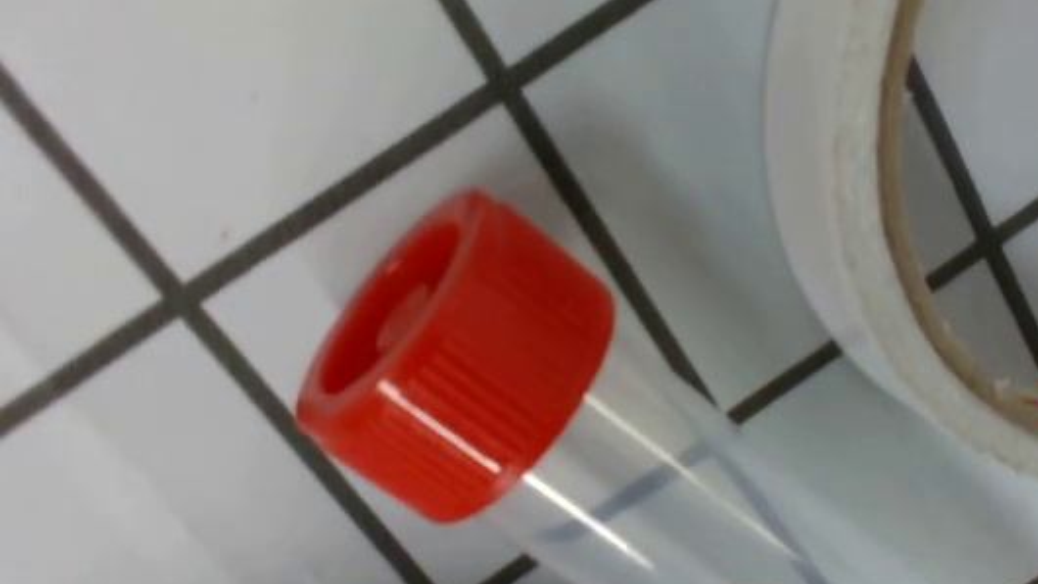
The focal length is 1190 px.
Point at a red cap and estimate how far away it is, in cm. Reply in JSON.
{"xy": [467, 347], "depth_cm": 10.0}
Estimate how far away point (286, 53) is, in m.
0.114
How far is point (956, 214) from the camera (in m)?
0.140
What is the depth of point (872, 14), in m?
0.110
